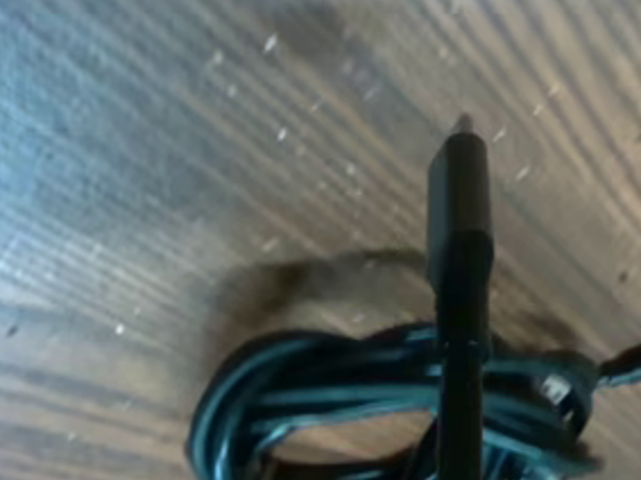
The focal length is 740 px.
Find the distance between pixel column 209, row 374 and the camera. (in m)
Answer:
0.200 metres
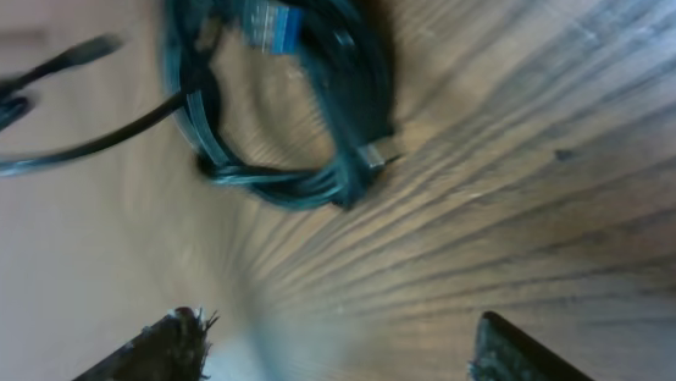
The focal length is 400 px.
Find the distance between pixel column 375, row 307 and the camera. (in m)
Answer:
0.189 metres
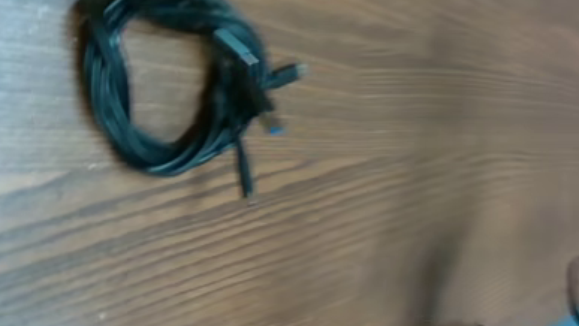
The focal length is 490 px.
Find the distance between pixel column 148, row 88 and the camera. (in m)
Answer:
0.273 metres
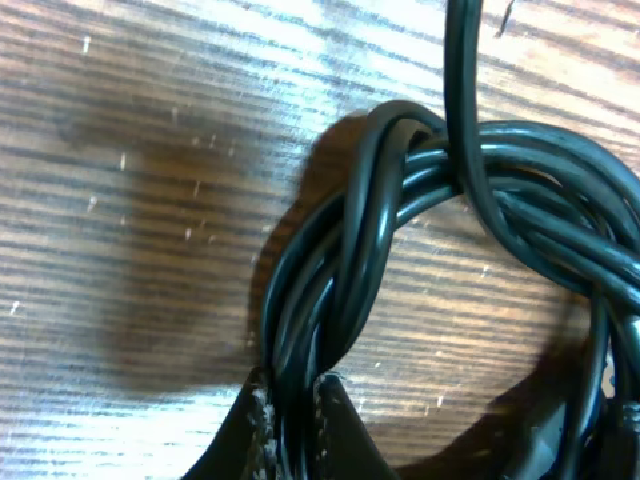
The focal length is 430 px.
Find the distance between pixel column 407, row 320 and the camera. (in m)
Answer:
0.109 metres
